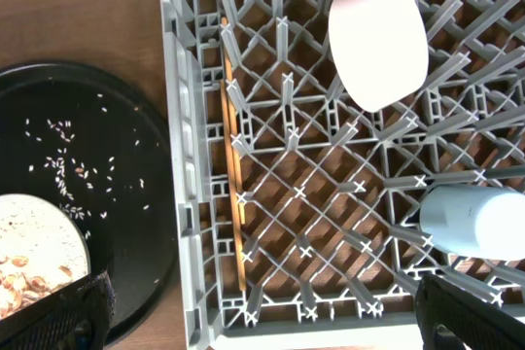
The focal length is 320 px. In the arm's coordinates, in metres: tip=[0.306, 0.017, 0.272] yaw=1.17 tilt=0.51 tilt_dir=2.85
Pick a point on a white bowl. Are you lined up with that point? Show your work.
White bowl: pixel (6, 204)
Going straight down, the gripper lands at: (275, 222)
Error right in the image ≈ -0.332 m
Error up in the image ≈ 0.017 m
Image right, in the arm's axes = (cos(yaw), sin(yaw)) = (cos(1.17), sin(1.17)) = (0.390, 0.921)
Image up, in the arm's axes = (-sin(yaw), cos(yaw)) = (-0.921, 0.390)
Move = error right * image right + error up * image up = -0.332 * (0.390, 0.921) + 0.017 * (-0.921, 0.390) = (-0.145, -0.299) m
Goal = tip + move = (0.306, 0.017) + (-0.145, -0.299) = (0.161, -0.282) m
Length of the move = sqrt((-0.145)^2 + (-0.299)^2) = 0.332 m
Lined up (within 0.02 m)? 0.332 >= 0.02, so no
